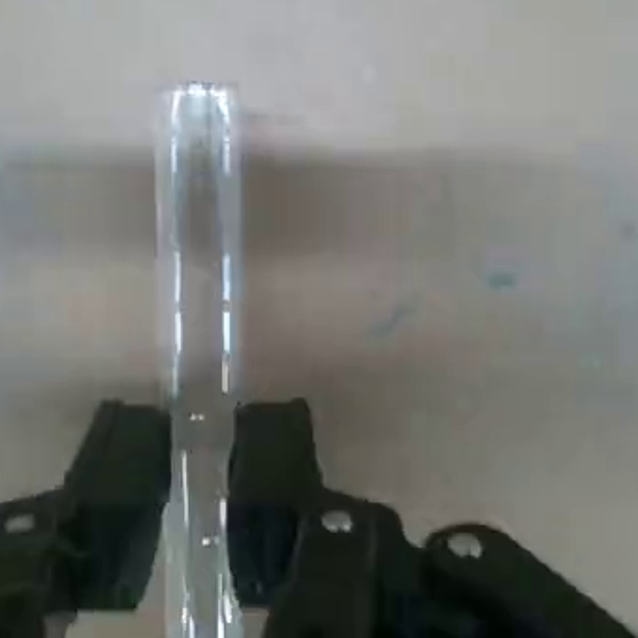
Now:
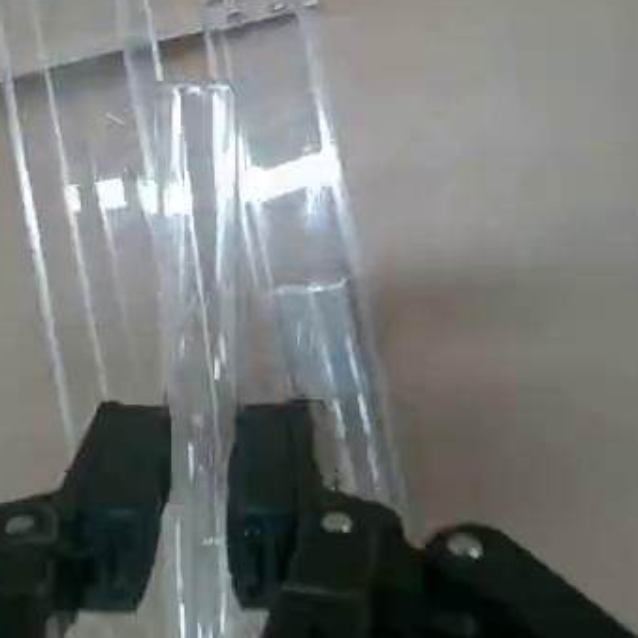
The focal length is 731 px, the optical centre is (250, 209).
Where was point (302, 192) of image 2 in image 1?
out of view
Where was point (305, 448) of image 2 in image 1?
on the gripper
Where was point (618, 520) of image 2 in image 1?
out of view
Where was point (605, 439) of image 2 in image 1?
out of view
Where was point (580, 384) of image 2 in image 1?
out of view
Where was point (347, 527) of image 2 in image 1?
on the gripper
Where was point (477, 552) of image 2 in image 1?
on the gripper
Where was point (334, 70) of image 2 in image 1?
out of view
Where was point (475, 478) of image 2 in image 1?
out of view
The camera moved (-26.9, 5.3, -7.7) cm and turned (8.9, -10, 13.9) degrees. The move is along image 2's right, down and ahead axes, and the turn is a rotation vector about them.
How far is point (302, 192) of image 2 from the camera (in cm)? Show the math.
Same point in image 1: out of view, so can't triangulate
Estimated depth ≈ 32.3 cm
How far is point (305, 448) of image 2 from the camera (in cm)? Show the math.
Same point in image 1: it moves with the camera, so can't triangulate
Estimated depth ≈ 11.9 cm
